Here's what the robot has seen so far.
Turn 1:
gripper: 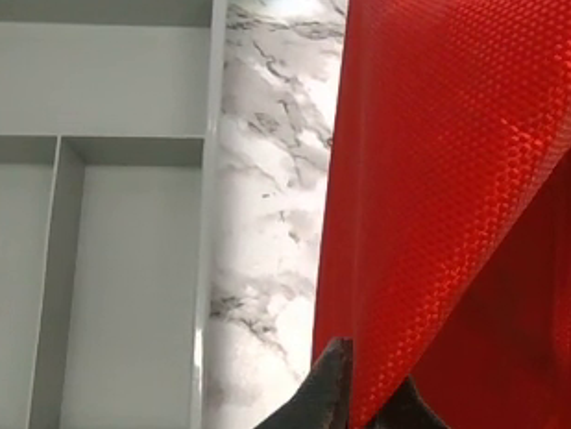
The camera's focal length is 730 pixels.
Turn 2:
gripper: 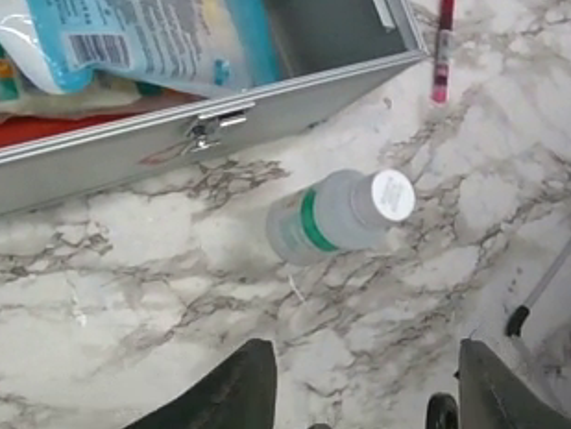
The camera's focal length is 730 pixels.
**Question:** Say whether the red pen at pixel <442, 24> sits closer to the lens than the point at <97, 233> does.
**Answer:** Nope.

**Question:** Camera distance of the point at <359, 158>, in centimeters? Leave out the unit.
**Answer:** 50.3

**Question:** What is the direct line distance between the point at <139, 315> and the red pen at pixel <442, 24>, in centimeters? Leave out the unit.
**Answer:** 32.8

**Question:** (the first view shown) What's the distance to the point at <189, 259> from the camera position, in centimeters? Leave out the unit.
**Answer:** 36.6

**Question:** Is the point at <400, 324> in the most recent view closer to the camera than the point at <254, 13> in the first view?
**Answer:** Nope.

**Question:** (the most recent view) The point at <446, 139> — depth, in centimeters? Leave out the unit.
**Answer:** 54.5

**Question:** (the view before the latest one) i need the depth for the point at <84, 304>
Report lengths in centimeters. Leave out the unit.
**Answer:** 36.2

